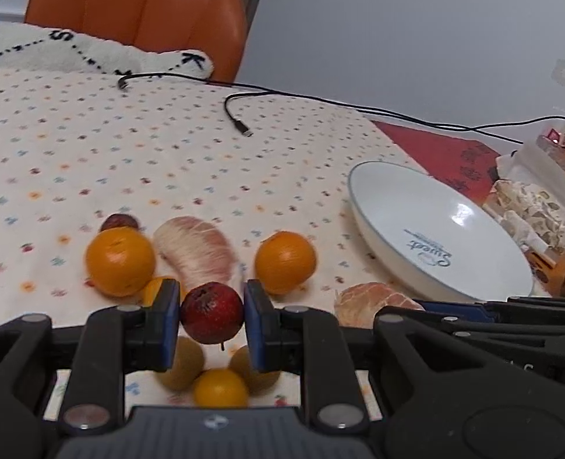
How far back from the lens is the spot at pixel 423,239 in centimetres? About 41.5 cm.
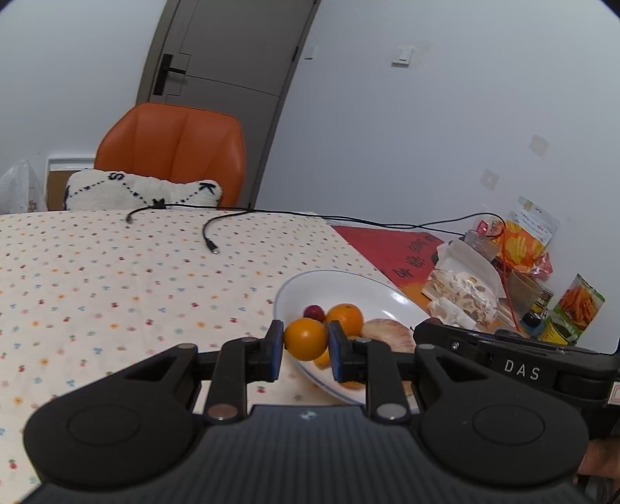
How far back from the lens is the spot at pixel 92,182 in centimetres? About 60.0 cm.
